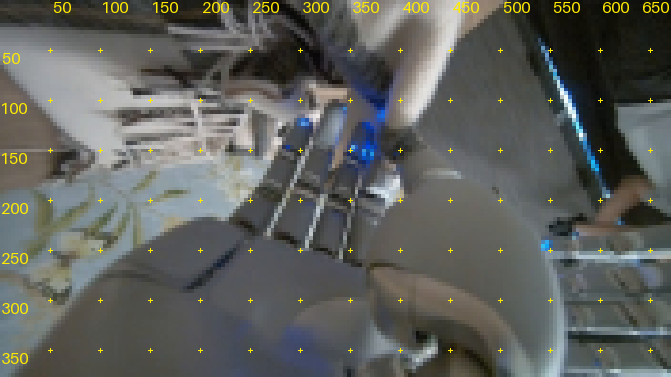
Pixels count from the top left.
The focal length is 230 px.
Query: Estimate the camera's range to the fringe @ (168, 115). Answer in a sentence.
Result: The distance from the camera to the fringe @ (168, 115) is 0.21 m.
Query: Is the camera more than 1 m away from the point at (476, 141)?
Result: Yes.
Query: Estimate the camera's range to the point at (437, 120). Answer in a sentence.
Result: The depth of the point at (437, 120) is 1.66 m.
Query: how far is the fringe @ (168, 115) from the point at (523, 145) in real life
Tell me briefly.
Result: Straight-line distance, the point at (523, 145) to the fringe @ (168, 115): 1.74 m.
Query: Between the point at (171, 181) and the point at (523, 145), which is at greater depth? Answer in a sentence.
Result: Measured from the camera, the farther of the point at (171, 181) and the point at (523, 145) is the point at (523, 145).
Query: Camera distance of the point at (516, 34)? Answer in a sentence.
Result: Relative to the camera, the point at (516, 34) sits at a depth of 1.28 m.
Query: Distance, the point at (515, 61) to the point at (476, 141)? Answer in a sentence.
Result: Between the point at (515, 61) and the point at (476, 141), the distance is 0.45 m.
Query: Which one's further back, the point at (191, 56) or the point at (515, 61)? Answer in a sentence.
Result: Of the point at (191, 56) and the point at (515, 61), the one sitting further away is the point at (515, 61).
